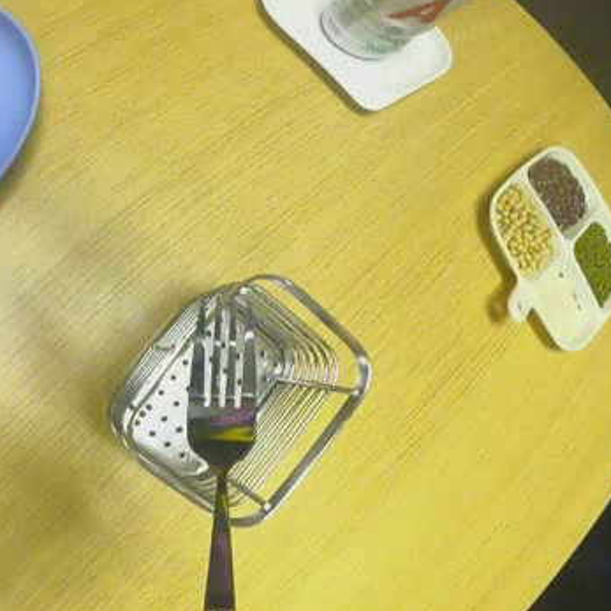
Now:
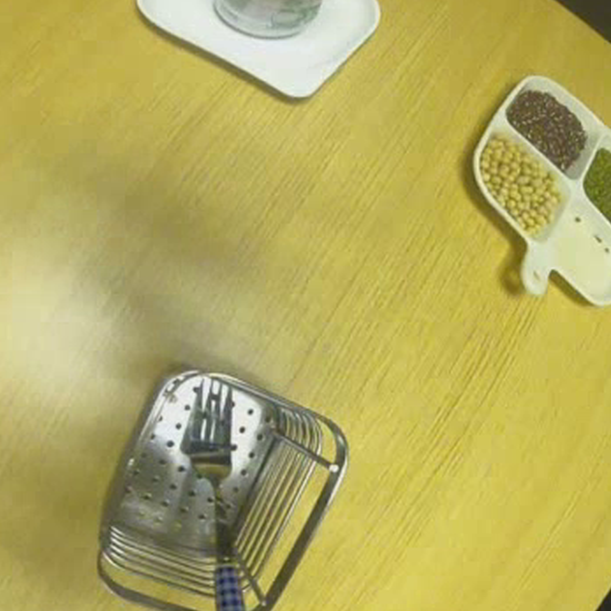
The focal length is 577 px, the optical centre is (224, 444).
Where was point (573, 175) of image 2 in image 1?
[567, 236]
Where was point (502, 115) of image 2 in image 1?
[524, 171]
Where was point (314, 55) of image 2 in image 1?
[389, 80]
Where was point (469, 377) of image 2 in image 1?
[444, 377]
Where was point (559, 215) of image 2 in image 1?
[548, 265]
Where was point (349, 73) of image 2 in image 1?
[411, 103]
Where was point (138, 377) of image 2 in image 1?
[167, 297]
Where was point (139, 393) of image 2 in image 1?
[163, 313]
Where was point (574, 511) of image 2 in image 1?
[506, 525]
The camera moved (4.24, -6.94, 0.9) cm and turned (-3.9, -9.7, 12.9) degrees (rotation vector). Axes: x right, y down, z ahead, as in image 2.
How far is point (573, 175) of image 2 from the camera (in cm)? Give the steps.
In image 1: (567, 236)
Lens distortion: too large to triangulate
Depth ≈ 30.5 cm
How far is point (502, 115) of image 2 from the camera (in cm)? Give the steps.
In image 1: (524, 171)
Lens distortion: too large to triangulate
Depth ≈ 29.0 cm
